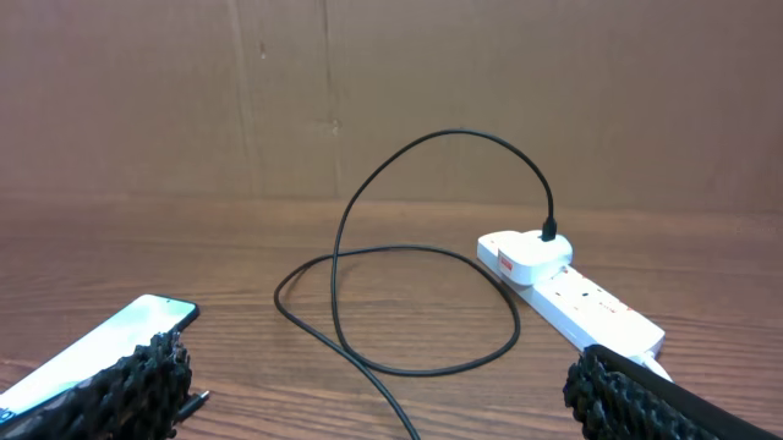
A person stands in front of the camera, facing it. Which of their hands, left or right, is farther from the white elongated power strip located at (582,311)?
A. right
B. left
A
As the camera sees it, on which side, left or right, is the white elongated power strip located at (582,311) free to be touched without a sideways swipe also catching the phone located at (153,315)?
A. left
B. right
B
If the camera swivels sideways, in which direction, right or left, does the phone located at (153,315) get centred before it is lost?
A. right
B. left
B
